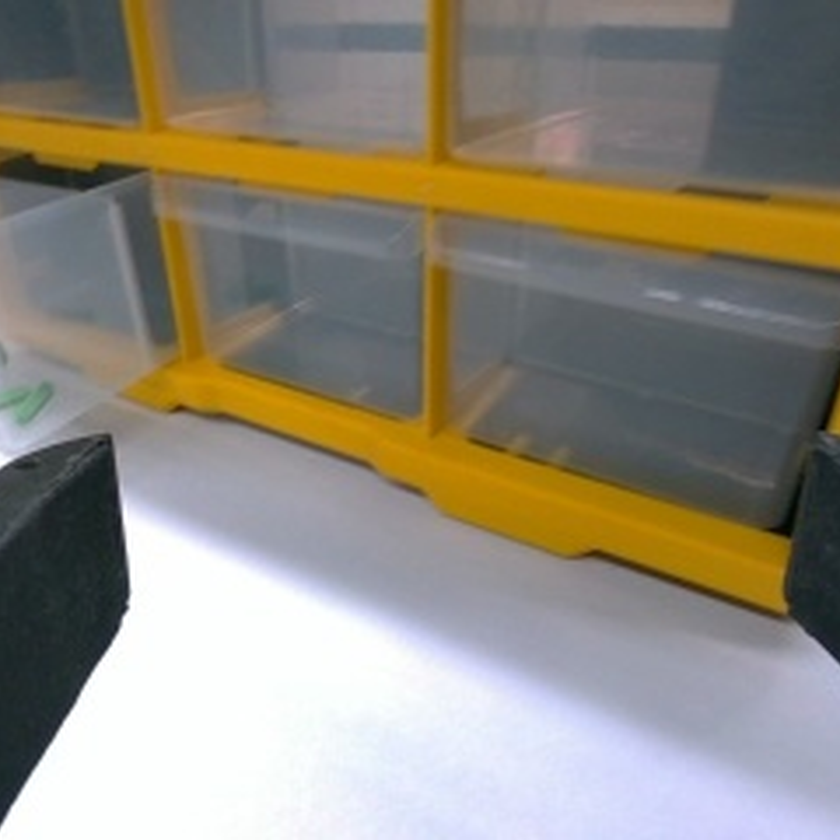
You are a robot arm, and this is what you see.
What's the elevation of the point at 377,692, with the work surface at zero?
0.000 m
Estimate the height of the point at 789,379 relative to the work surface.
0.073 m
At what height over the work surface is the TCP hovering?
0.107 m
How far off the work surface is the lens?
0.170 m
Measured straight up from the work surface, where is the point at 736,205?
0.118 m
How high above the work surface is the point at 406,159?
0.119 m
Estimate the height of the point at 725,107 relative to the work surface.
0.139 m
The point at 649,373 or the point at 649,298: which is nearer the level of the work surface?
the point at 649,373
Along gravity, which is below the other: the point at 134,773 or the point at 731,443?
the point at 134,773
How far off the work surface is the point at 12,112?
0.121 m
